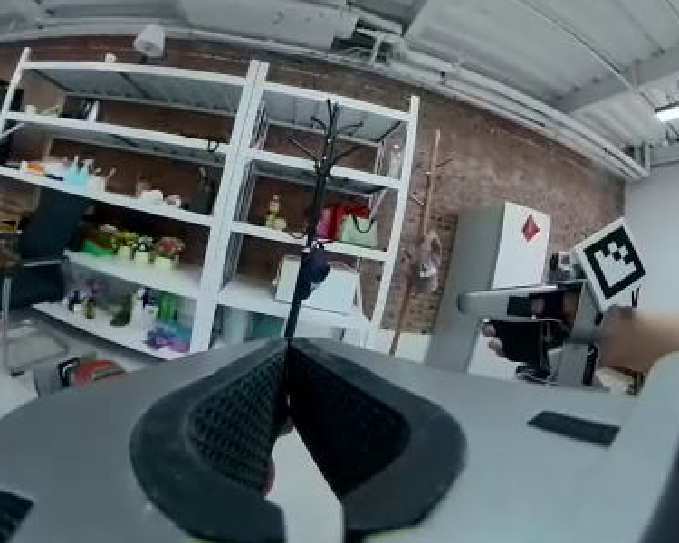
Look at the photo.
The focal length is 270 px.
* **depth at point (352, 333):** 241 cm
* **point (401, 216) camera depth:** 162 cm
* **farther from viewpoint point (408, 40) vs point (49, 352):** point (408, 40)
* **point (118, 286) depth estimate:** 184 cm
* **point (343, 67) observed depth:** 200 cm
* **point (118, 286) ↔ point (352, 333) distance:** 200 cm
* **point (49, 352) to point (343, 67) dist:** 313 cm
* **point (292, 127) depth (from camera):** 195 cm
